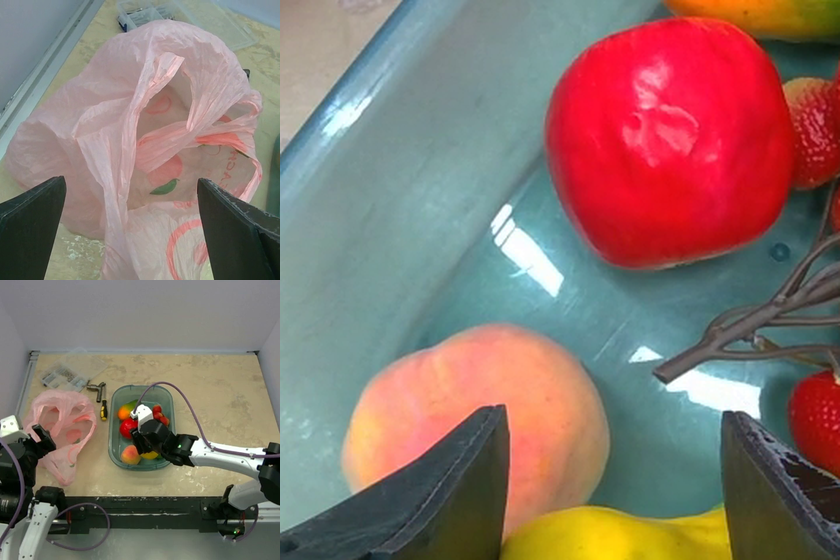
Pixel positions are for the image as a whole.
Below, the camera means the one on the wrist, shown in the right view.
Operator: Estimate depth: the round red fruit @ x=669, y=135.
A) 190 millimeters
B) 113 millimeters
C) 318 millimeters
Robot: A)
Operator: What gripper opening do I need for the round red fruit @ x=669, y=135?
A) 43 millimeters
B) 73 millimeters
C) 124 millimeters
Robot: B)
